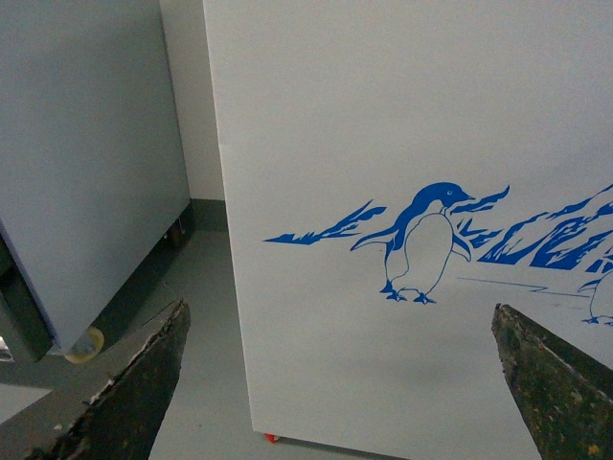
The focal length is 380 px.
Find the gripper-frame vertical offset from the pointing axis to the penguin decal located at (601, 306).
15 centimetres down.
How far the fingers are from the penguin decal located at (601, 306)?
35 centimetres.
